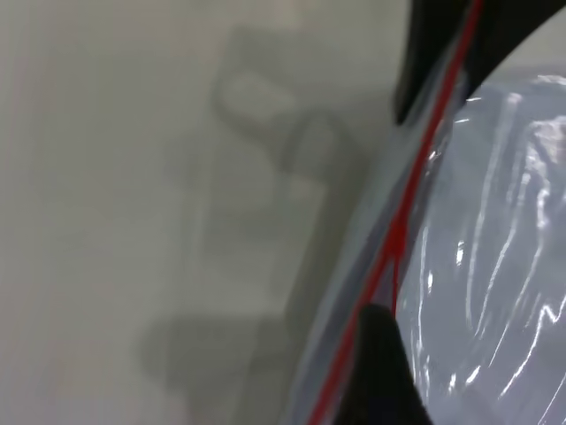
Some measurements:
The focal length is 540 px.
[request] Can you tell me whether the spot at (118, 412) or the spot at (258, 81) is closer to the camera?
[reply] the spot at (118, 412)
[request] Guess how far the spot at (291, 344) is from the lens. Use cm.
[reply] around 27.4 cm
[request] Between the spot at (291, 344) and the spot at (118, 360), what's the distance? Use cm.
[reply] around 8.5 cm
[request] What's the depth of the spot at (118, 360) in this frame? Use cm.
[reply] around 26.7 cm
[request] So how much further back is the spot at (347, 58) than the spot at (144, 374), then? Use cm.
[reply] around 4.5 cm
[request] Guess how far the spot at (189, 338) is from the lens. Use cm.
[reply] around 27.1 cm
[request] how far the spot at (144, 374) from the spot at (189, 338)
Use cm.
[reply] around 2.7 cm
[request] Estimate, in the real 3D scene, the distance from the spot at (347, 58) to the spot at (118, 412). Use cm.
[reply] around 22.2 cm
